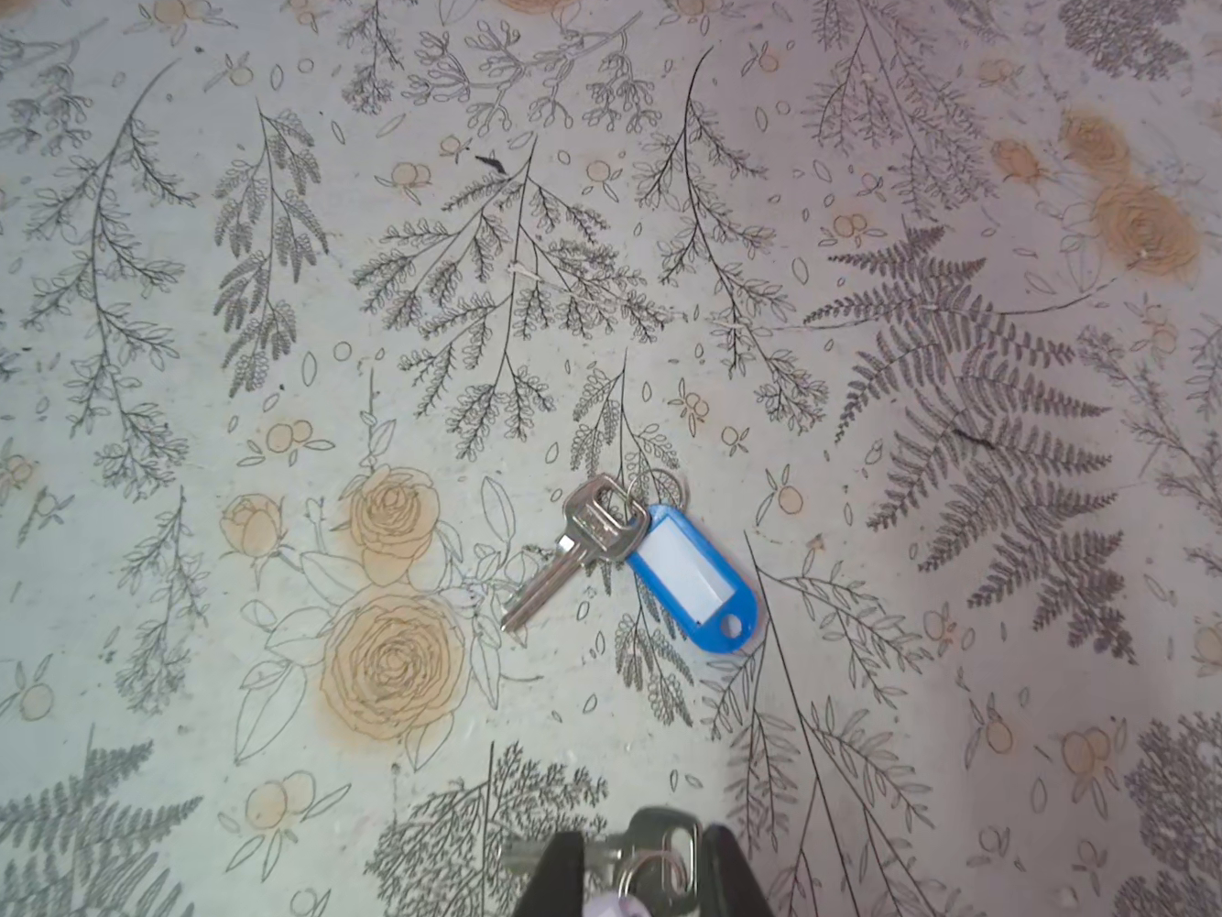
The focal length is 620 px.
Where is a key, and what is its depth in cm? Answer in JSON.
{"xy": [599, 536], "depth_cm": 18.5}
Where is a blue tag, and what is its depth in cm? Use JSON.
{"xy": [684, 570], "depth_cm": 18.3}
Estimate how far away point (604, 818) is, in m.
0.17
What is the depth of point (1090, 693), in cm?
18.8
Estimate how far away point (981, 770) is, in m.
0.18
